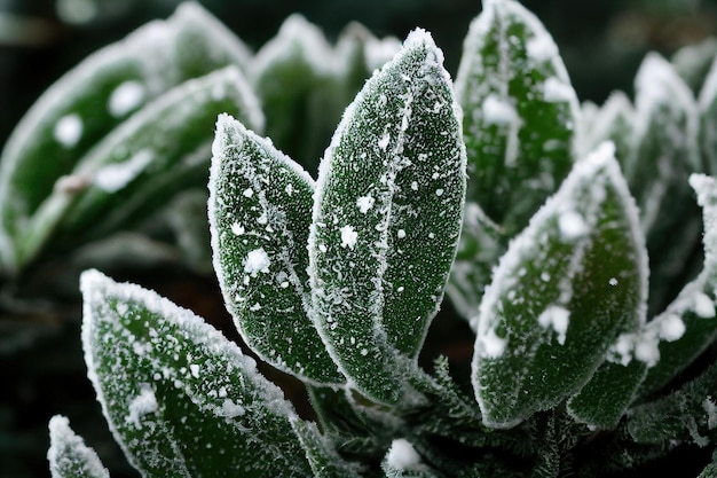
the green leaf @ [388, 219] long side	2.0 inches
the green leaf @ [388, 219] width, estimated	0.8 inches
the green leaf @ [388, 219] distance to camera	6.7 inches
